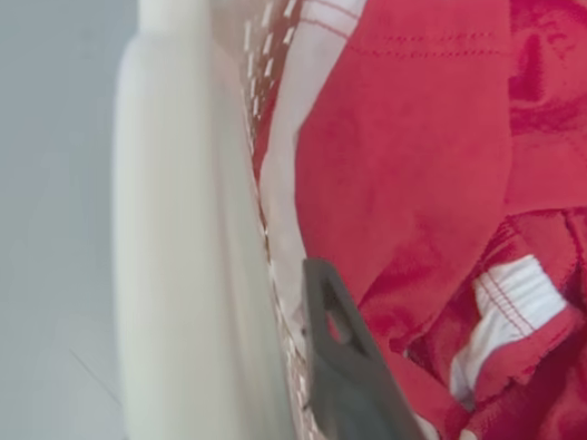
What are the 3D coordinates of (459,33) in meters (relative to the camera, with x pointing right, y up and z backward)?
(0.041, 0.046, -0.138)

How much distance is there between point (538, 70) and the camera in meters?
0.15

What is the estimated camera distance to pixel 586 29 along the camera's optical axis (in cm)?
15.3

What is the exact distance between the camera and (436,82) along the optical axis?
0.14 m

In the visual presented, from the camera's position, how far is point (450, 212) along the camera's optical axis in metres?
0.14

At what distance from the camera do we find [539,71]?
152 mm

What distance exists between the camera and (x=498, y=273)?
0.492 ft

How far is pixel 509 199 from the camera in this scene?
153mm

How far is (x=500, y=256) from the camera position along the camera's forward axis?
0.15 meters

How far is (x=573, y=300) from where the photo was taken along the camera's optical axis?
0.16 metres

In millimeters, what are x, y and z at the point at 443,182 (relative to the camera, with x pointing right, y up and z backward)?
(38, 9, -138)
